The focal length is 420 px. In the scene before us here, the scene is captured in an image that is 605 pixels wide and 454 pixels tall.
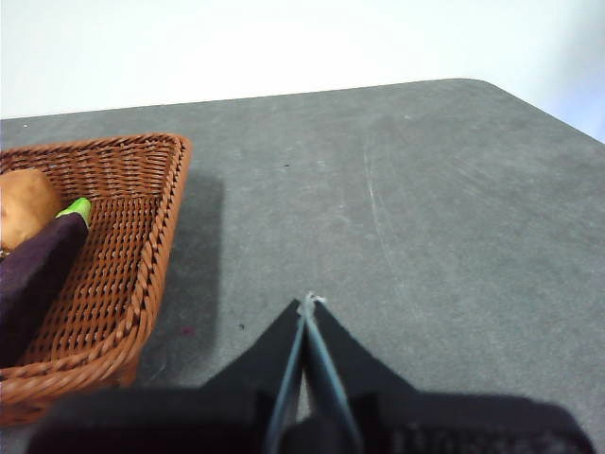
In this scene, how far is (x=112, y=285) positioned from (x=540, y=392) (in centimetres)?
28.6

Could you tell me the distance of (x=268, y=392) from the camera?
0.076m

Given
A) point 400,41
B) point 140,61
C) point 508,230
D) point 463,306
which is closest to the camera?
point 463,306

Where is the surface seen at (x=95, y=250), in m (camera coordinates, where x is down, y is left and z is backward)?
(0.020, 0.173, -0.347)

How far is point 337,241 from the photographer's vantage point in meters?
0.367

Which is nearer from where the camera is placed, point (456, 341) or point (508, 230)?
point (456, 341)

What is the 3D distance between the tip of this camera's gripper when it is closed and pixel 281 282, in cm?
19.3

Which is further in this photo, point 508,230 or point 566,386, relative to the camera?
point 508,230

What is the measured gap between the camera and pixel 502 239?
360mm

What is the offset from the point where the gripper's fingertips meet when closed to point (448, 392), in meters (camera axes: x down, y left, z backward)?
(0.068, -0.078, -0.108)

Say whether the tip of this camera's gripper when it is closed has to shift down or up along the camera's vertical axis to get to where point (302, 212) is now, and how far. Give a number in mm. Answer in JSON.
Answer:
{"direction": "up", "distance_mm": 39}

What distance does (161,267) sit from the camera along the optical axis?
0.752 ft

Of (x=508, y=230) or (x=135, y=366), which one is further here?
(x=508, y=230)

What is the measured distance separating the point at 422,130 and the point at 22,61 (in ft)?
1.934

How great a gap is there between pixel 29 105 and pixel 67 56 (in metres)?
0.105

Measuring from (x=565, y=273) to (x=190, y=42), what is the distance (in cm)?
59.5

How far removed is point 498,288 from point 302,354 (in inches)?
9.60

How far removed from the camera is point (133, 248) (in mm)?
348

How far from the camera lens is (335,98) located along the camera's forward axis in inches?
27.49

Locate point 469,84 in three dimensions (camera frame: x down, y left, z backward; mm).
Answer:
(-244, -276, -741)

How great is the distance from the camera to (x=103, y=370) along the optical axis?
0.565ft

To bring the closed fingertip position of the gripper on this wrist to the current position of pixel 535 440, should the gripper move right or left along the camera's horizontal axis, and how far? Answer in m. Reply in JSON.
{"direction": "right", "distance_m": 0.028}

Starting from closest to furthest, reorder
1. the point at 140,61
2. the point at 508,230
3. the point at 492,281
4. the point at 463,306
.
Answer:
the point at 463,306 < the point at 492,281 < the point at 508,230 < the point at 140,61

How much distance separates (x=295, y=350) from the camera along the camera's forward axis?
96 mm

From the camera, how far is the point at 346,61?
0.713 m

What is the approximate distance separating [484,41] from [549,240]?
1.642 feet

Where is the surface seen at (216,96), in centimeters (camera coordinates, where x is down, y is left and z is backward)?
(-21.4, 15.6, -71.1)
